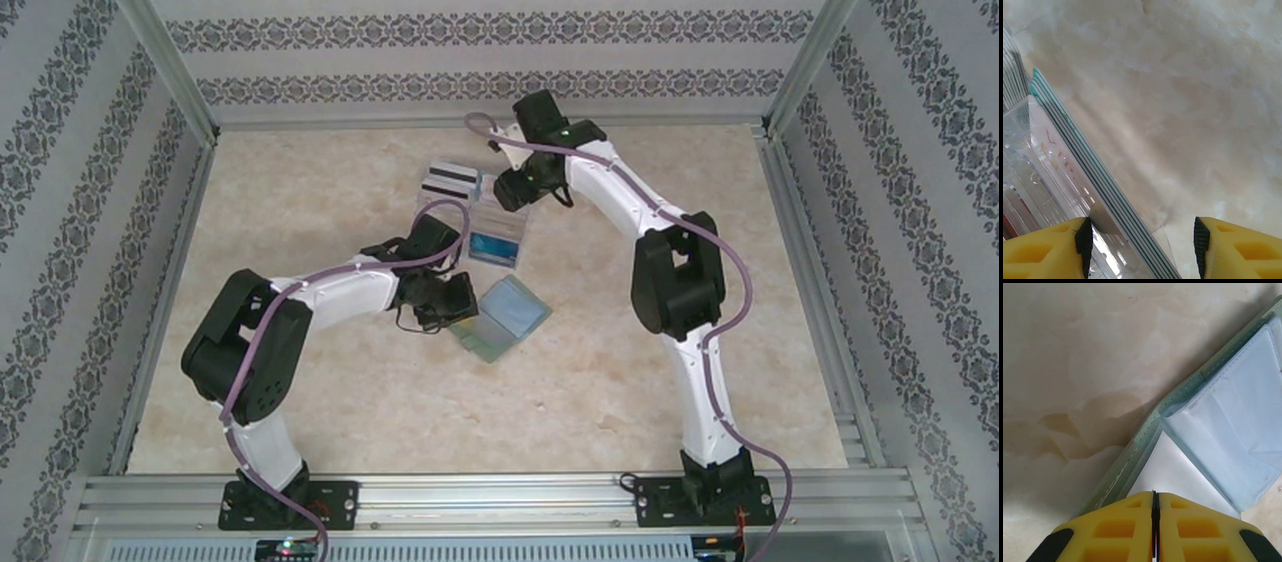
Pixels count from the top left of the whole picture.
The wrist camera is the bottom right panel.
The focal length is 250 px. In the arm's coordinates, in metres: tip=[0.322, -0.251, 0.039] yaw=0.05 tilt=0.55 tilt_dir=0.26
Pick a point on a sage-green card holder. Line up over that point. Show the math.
Sage-green card holder: pixel (1206, 379)
Where the gripper would land: (1132, 477)
Error right in the image ≈ 0.035 m
Error up in the image ≈ 0.041 m
Image right, in the arm's axes = (cos(yaw), sin(yaw)) = (cos(0.05), sin(0.05)) = (0.999, 0.050)
Image up, in the arm's axes = (-sin(yaw), cos(yaw)) = (-0.050, 0.999)
Move = error right × image right + error up × image up = 0.035 × (0.999, 0.050) + 0.041 × (-0.050, 0.999) = (0.033, 0.043) m
Goal = tip + move = (0.322, -0.251) + (0.033, 0.043) = (0.355, -0.208) m
Length of the move = √(0.033² + 0.043²) = 0.054 m
Lined up to begin with (within 0.02 m)? 0.054 ≥ 0.02, so no
